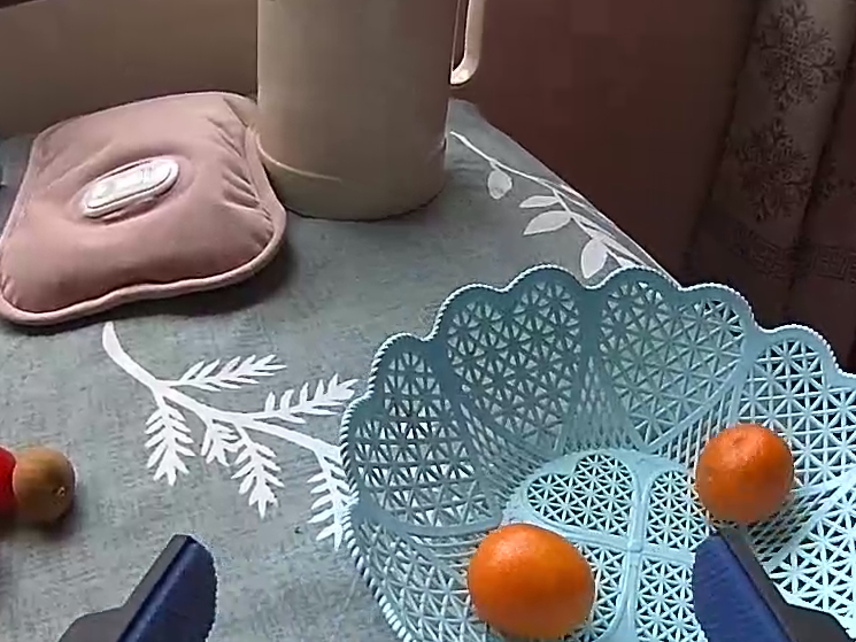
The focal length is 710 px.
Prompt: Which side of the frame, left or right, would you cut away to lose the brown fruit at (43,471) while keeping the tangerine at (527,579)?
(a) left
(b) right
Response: (a)

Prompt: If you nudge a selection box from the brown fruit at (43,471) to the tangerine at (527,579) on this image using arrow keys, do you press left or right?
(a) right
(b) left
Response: (a)

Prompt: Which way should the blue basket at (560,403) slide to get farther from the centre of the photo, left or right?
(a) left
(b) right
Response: (b)

